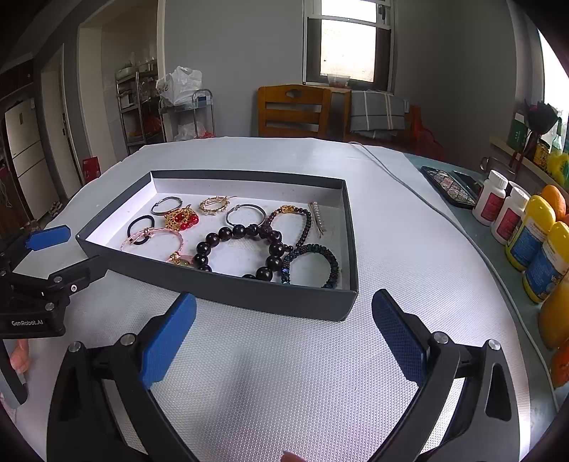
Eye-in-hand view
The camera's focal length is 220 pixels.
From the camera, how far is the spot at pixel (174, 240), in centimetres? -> 22.7 cm
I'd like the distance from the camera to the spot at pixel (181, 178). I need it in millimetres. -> 293 mm
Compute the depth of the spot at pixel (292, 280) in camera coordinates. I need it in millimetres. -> 187 mm
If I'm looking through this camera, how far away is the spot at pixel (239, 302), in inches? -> 6.3 in
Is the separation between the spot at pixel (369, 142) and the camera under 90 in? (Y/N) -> Y
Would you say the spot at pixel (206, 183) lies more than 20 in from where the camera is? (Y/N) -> N
